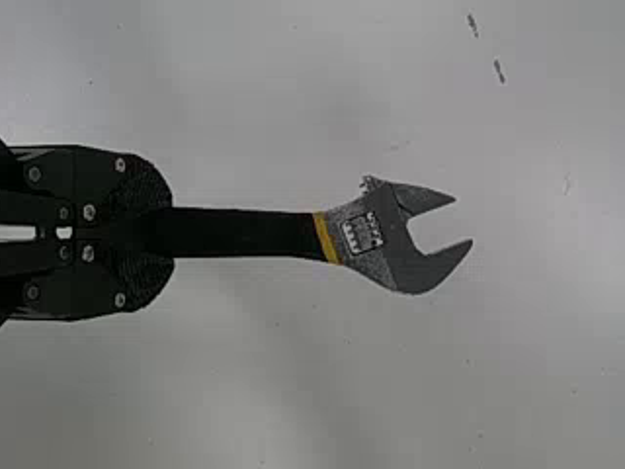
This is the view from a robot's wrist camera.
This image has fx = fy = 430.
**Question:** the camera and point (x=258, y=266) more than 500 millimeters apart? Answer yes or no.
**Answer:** No.

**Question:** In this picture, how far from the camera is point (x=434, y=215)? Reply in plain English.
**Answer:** 290 millimeters, roughly.

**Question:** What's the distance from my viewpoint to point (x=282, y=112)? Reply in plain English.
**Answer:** Maybe 271 millimeters.

